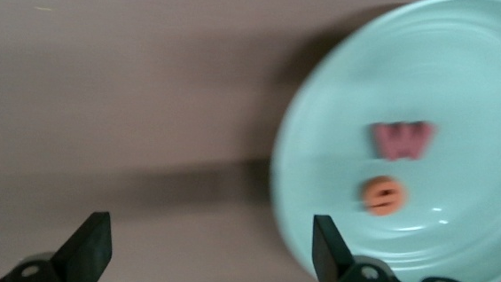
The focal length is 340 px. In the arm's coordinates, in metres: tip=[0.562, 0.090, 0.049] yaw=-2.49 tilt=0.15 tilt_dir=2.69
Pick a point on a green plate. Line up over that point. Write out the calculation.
Green plate: pixel (448, 60)
Where the gripper would land: (213, 171)
Offset right in the picture ≈ 0.140 m
Offset up in the picture ≈ 0.068 m
Picture right, in the arm's axes = (cos(yaw), sin(yaw)) = (cos(-2.49), sin(-2.49)) = (-0.795, -0.606)
Picture up, in the arm's axes = (-sin(yaw), cos(yaw)) = (0.606, -0.795)
Move = offset right × picture right + offset up × picture up = 0.140 × (-0.795, -0.606) + 0.068 × (0.606, -0.795) = (-0.070, -0.139) m
Goal = tip + move = (0.562, 0.090) + (-0.070, -0.139) = (0.492, -0.049) m
Distance to move = √((-0.070)² + (-0.139)²) = 0.156 m
Lined up before moving (within 0.02 m)? 0.156 ≥ 0.02, so no
